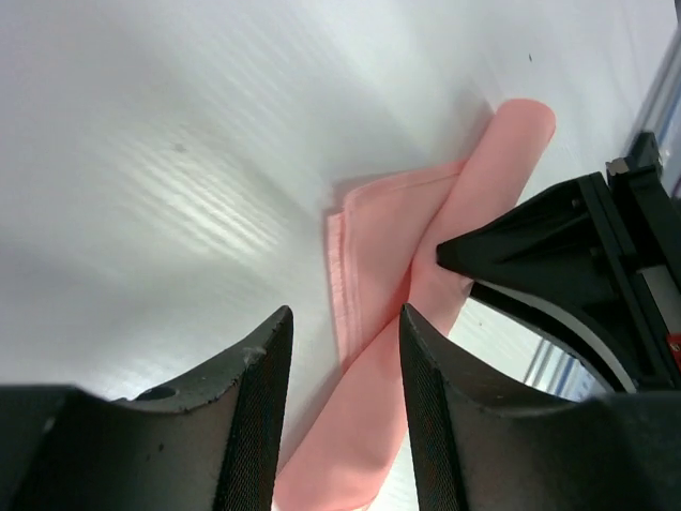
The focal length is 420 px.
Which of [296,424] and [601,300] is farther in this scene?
[296,424]

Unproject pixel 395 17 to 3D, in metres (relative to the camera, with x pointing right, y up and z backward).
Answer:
(0.027, 0.116, -0.203)

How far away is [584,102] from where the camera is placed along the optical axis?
338mm

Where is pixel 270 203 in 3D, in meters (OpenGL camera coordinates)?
(-0.029, 0.022, -0.177)

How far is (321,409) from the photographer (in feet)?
0.688

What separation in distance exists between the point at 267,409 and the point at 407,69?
181 millimetres

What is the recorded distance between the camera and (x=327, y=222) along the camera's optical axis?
19.6cm

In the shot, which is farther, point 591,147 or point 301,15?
point 591,147

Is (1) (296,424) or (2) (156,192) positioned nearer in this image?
(2) (156,192)

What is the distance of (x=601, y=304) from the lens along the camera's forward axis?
16.0 cm

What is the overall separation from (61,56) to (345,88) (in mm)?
109

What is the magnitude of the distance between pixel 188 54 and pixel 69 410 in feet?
0.470

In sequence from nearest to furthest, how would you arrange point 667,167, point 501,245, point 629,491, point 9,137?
point 629,491, point 9,137, point 501,245, point 667,167

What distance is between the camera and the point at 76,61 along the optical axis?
0.129 m

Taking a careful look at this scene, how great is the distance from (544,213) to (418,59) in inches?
4.00

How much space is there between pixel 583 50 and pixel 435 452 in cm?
35.9

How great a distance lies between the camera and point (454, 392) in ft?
0.241

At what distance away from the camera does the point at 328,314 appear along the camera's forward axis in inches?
8.08

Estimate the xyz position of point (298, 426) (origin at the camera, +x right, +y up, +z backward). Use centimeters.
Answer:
(-2.1, -8.3, -20.4)

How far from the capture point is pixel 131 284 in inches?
5.83

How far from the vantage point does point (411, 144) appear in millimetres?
223

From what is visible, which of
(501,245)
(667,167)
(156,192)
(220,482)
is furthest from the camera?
(667,167)

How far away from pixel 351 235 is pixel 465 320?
0.393 ft
